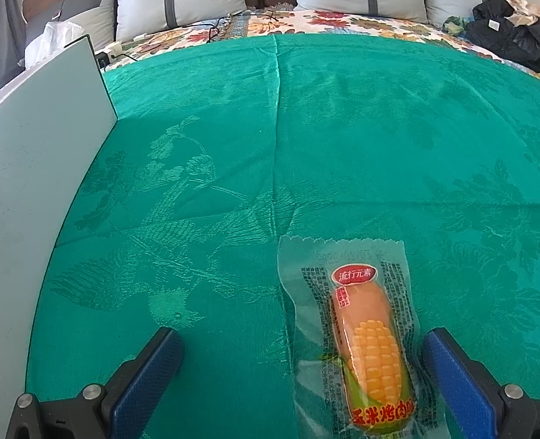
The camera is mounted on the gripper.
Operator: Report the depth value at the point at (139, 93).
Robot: 11.4 inches.
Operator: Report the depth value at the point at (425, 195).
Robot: 6.0 inches.
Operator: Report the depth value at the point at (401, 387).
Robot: 3.0 inches.
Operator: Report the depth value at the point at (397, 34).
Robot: 25.9 inches.
